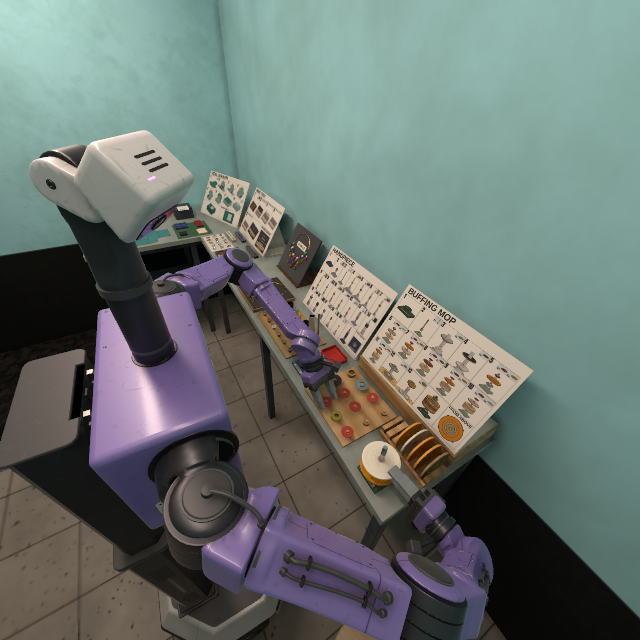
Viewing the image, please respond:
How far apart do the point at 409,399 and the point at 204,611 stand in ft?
3.270

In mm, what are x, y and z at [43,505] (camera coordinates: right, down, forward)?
(-1332, 894, 1447)

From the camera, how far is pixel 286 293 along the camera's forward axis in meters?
1.442

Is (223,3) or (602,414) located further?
(223,3)

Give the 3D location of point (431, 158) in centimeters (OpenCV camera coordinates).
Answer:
(30.9, -44.8, 83.2)

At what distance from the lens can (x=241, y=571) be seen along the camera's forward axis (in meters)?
0.319

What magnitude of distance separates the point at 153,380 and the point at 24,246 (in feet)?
7.334

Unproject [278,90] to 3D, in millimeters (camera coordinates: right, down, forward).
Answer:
(-197, -1091, 1428)

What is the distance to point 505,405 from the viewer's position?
861 mm

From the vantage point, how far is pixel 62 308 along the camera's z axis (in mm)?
2206

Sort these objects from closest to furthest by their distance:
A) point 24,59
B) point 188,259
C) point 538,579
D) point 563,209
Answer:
1. point 563,209
2. point 538,579
3. point 24,59
4. point 188,259

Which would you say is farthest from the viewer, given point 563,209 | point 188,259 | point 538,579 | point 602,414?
point 188,259

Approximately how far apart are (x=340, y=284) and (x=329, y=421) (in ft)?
1.853

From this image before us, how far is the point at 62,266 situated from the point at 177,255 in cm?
73.0

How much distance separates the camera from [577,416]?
2.302 ft

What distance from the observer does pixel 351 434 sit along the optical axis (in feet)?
2.929

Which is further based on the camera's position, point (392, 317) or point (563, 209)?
point (392, 317)

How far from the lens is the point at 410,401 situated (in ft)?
3.036

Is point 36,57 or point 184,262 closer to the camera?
point 36,57

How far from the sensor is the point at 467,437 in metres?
0.795

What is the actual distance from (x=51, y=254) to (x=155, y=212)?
235.2cm

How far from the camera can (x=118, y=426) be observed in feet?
1.291

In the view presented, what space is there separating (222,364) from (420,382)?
1.629m
